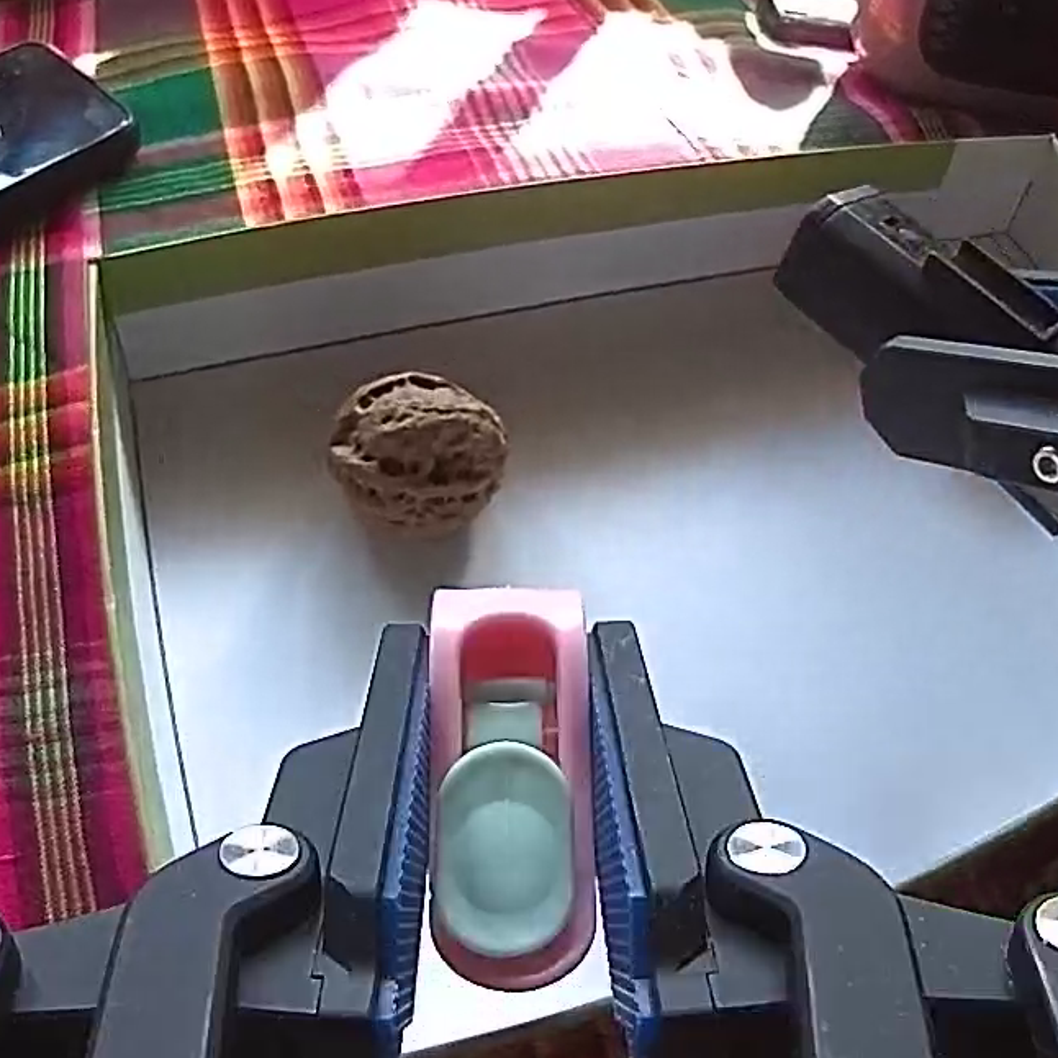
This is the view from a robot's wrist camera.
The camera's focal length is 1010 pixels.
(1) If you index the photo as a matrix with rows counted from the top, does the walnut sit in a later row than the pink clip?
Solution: no
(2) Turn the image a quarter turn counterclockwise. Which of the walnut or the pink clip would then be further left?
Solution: the walnut
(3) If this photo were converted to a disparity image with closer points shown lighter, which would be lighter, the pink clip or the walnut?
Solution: the pink clip
